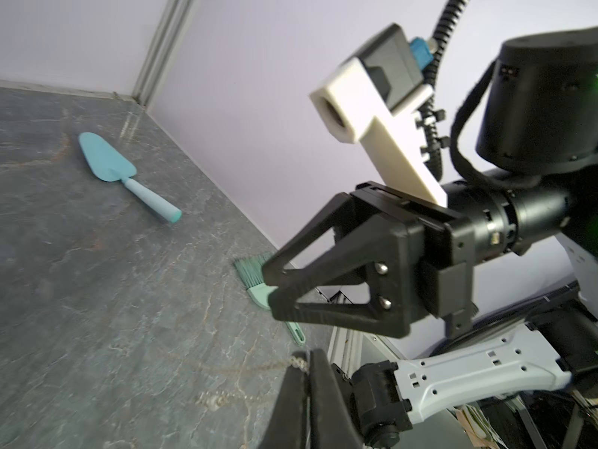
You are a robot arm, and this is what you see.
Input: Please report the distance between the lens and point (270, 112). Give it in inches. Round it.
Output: 24 inches
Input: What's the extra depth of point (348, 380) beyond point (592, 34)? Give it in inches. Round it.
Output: 10 inches
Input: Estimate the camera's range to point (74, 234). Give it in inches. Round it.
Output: 14 inches
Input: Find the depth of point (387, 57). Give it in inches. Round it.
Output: 4 inches
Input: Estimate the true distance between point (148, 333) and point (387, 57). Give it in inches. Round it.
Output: 15 inches
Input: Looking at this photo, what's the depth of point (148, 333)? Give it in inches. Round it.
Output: 13 inches
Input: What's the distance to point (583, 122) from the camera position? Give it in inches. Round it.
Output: 4 inches
